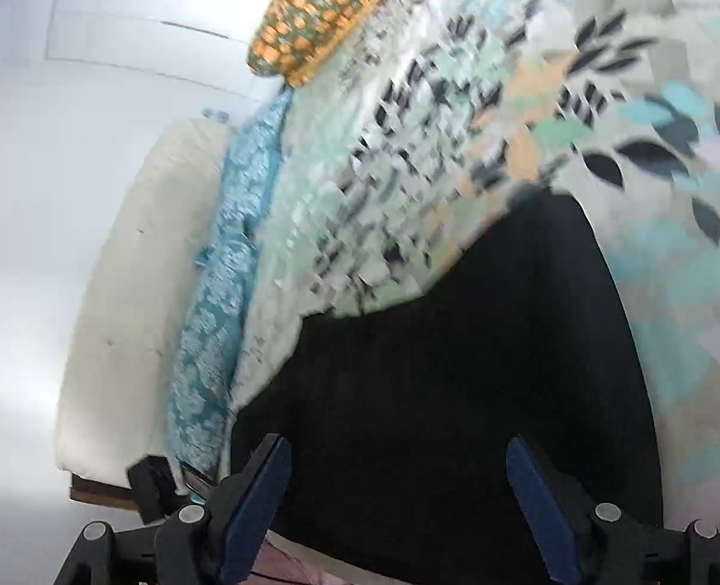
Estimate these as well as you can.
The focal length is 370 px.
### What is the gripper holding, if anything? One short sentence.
The gripper doesn't appear to be holding anything.

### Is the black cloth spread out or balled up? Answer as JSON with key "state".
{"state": "spread out"}

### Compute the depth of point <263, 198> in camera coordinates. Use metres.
1.066

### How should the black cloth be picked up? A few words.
Pinch an edge, lift gently

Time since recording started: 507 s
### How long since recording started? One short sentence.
It has been 507 s since recording started.

